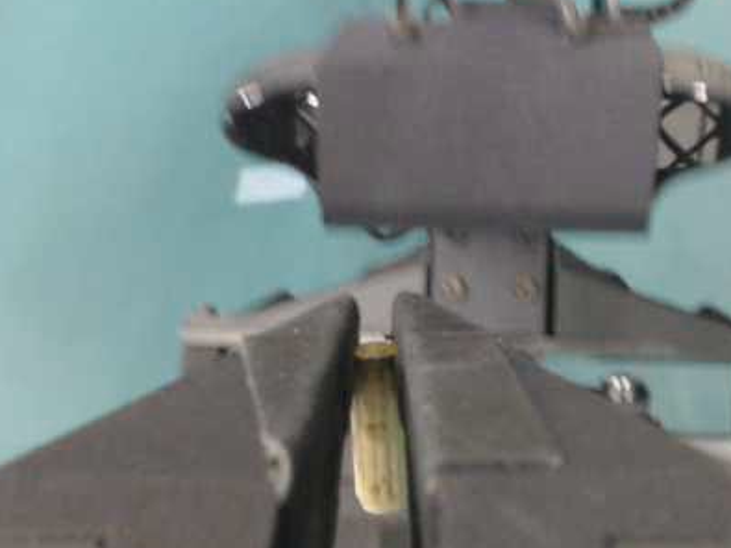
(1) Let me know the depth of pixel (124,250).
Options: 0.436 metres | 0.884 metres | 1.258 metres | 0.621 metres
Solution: 0.436 metres
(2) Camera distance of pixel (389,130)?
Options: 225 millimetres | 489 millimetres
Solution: 225 millimetres
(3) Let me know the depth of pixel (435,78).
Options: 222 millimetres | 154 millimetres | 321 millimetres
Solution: 222 millimetres
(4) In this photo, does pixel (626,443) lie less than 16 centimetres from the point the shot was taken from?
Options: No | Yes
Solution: Yes
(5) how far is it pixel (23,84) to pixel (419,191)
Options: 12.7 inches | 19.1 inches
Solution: 12.7 inches
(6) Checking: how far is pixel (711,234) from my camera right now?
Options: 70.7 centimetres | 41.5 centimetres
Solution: 41.5 centimetres
